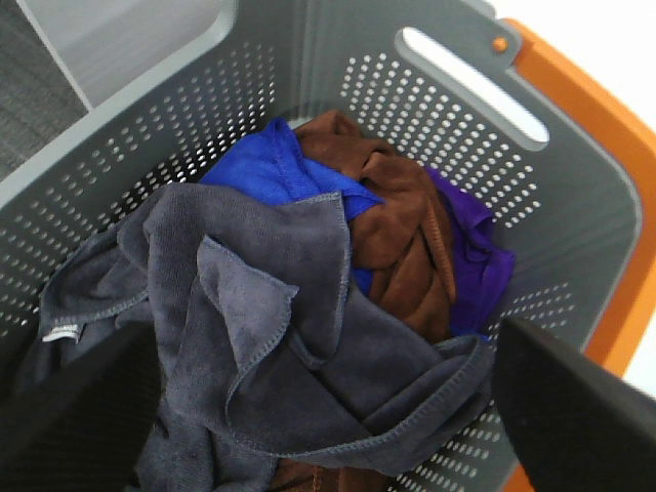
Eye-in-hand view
Measured left/right from the fingertips, the basket atop blue cloth at (267, 169) sits 1.5 in to the left.
From the end effector fingertips to the towel at (278, 338) it is 5.5 in.
The fingertips would draw level with the basket atop blue cloth at (267, 169) after a forward move of 9.6 in.
